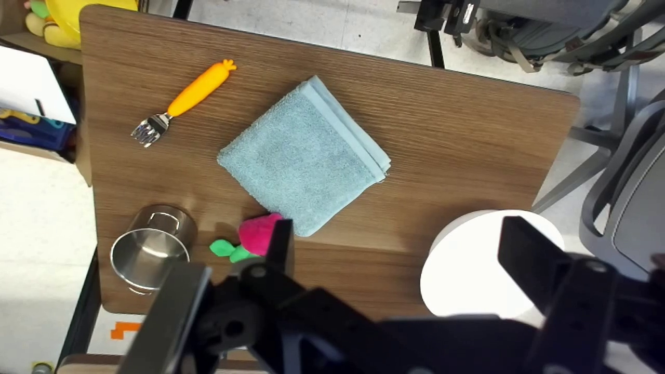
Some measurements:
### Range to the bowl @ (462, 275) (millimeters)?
600 mm

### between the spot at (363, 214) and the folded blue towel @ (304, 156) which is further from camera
The spot at (363, 214)

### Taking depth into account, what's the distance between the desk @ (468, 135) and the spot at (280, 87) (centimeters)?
26.0 cm

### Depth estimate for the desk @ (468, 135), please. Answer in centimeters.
52.1 cm

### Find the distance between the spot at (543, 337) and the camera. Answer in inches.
3.1 in

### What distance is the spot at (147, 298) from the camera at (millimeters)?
613 mm

